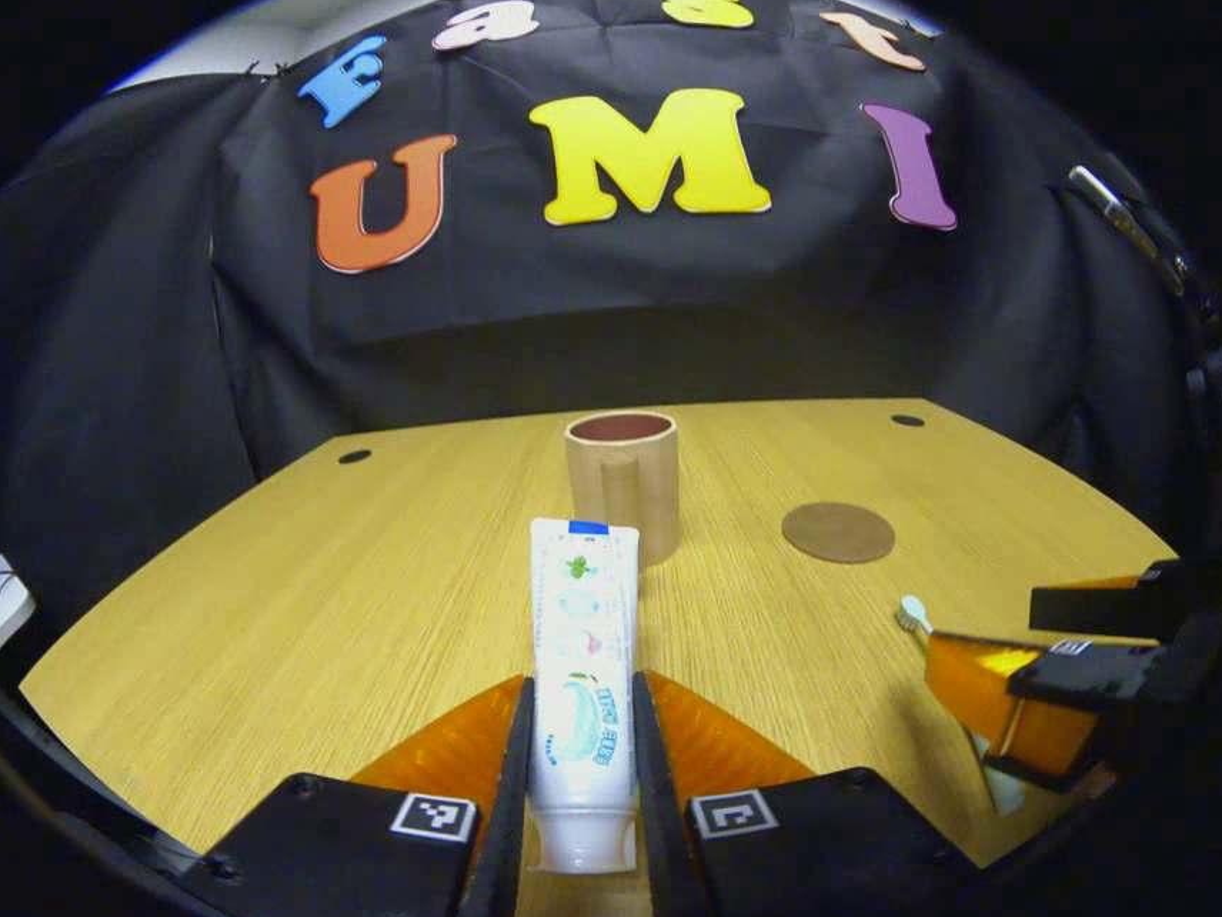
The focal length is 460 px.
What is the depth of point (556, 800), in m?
0.101
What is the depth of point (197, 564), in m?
0.332
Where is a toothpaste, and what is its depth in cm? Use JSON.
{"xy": [581, 657], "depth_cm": 13.3}
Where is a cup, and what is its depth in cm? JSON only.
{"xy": [624, 467], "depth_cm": 24.1}
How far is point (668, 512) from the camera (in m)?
0.279
